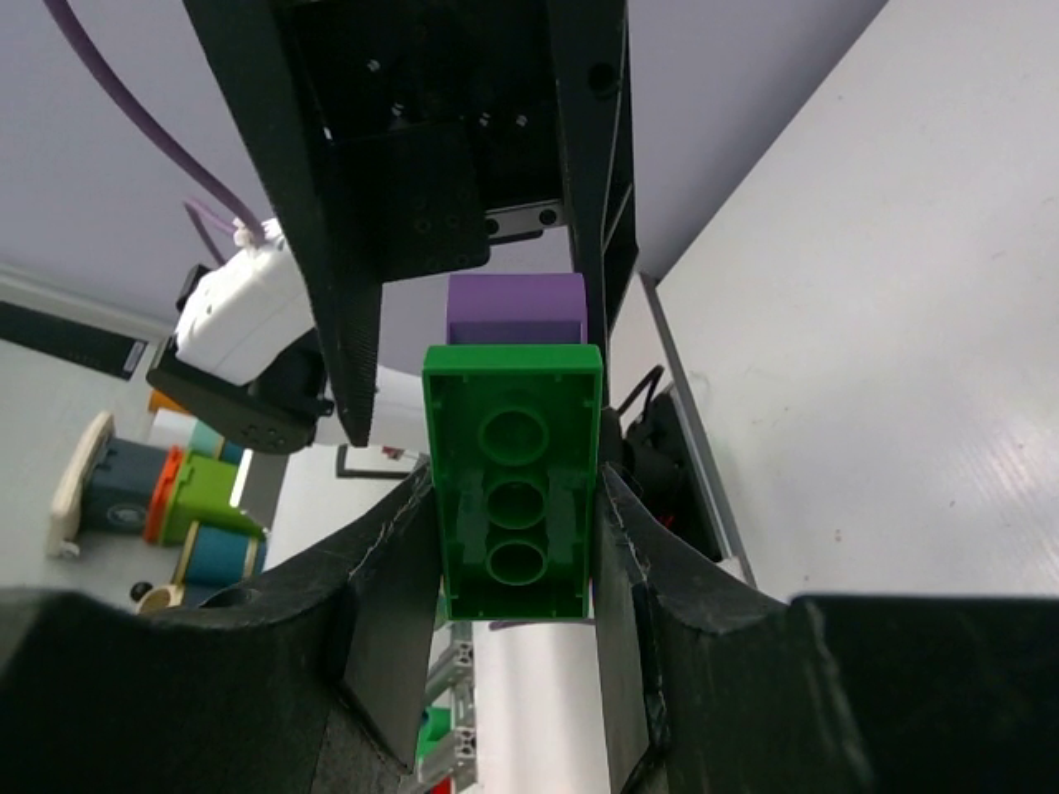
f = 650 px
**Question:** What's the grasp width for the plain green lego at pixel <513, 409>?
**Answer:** ~3.1cm.

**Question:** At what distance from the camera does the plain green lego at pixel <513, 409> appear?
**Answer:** ~11.7cm.

